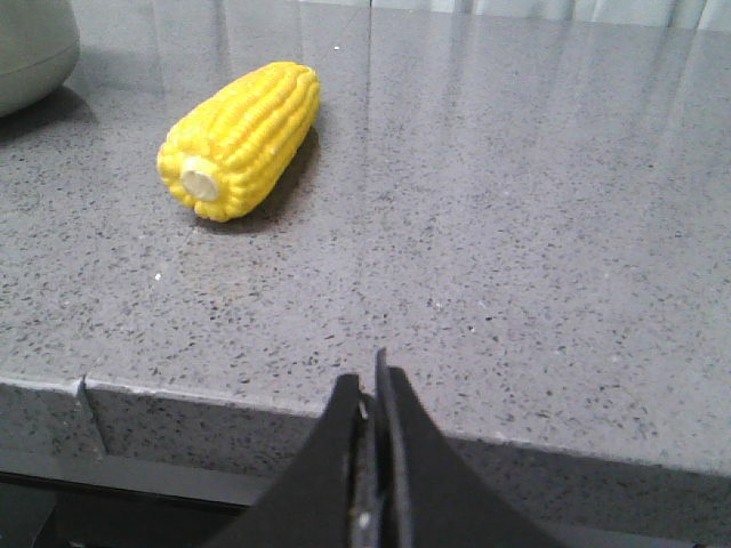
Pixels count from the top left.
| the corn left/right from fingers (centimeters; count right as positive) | -6.3 |
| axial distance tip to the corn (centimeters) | 14.5 |
